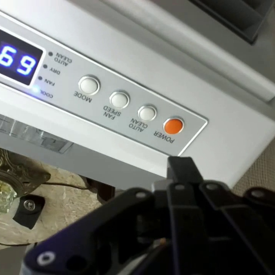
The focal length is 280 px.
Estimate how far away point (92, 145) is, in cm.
23.8
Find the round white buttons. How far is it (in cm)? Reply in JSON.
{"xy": [119, 100], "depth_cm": 21.3}
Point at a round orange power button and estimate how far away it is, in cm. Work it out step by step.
Location: (173, 126)
Edge pixels: (163, 126), (184, 126)
Span in pixels = 184 − 163 = 21 px
True span ≈ 1.7 cm
Distance = focal length × true span ÷ span in pixels = 280 × 1.7 ÷ 21 = 22.7 cm
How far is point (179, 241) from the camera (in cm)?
8.5
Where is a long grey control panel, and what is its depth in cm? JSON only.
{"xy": [64, 82], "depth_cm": 20.2}
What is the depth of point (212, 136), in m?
0.242
